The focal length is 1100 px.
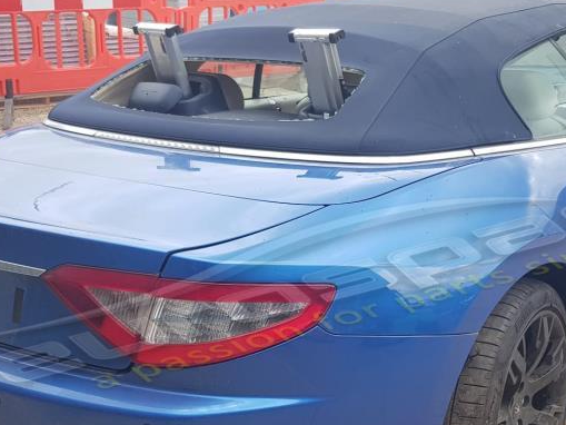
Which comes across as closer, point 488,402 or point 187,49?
point 488,402

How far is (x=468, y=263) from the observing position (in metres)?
2.67

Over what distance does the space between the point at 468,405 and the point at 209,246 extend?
2.56ft

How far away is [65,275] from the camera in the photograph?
8.10 ft

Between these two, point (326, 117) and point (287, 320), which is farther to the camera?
point (326, 117)

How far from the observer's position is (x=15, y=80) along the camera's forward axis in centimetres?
955

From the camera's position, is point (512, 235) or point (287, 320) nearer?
point (287, 320)

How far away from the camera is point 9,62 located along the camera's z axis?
9.52 m

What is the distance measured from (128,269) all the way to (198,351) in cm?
23

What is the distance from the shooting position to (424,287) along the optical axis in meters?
2.56

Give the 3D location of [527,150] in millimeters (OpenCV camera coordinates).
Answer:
(698, -177, 3103)

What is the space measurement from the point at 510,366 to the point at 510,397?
104 millimetres

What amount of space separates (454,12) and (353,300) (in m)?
1.36

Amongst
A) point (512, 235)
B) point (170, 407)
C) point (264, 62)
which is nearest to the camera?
point (170, 407)

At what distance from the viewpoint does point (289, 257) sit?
2422 mm

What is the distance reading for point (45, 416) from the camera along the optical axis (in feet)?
8.16

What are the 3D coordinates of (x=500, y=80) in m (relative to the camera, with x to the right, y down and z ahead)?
(0.64, -0.38, 3.19)

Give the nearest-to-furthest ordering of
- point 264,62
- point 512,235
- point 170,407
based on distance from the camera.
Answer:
1. point 170,407
2. point 512,235
3. point 264,62

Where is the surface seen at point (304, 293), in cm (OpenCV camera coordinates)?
(5, 18, 239)

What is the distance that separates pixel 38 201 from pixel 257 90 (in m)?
1.11

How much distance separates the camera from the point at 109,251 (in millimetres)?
2422

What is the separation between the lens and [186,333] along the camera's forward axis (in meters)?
2.36

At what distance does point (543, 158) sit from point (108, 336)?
1.38 meters
